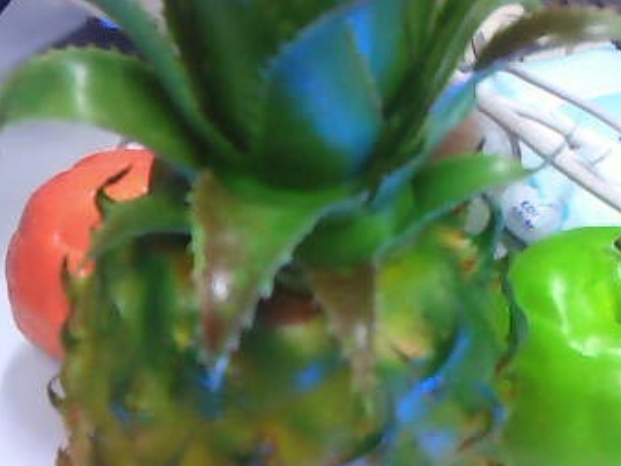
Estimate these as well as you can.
The point at (529, 255) or the point at (275, 166), farther from camera? Tell me briefly.
Probably the point at (529, 255).

What's the z-distance of the pineapple at (281, 409) from the camera in meters? Tell me briefly.
About 0.130 metres.

What distance separates the pineapple at (281, 409) from the point at (275, 166) in meters? Tell me briefly.
I'd say 0.038 metres.

distance from the point at (529, 255) to the point at (240, 159) in meters? Tell me briefly.
Estimated: 0.144 metres.

So how far is the point at (354, 174) from the point at (422, 395) in meters? Tell me briefly.
Best guess: 0.040 metres.

what is distance of the point at (179, 437) to the camera
(in meters) Tell me briefly.
Roughly 0.133 metres.

Calculate the distance from the point at (323, 314) to the point at (179, 437). (in meters) Tell me briefly.
My estimate is 0.031 metres.

Need depth of the point at (323, 314) from the camera. (in meters) Tell me briefly.
It's about 0.128 metres away.

